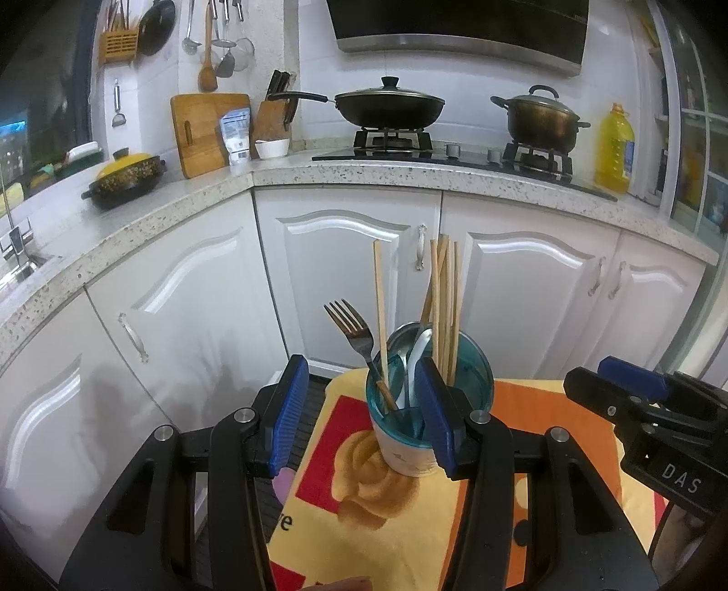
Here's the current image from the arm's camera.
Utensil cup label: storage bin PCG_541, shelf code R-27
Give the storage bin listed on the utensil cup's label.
The utensil cup goes in storage bin PCG_541.

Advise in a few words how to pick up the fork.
Grip its handle, not the prongs.

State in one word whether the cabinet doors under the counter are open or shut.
Shut

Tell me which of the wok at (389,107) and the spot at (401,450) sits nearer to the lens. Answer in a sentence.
The closer one is the spot at (401,450).

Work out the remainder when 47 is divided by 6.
The remainder is 5.

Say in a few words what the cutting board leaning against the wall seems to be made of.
Light brown wood

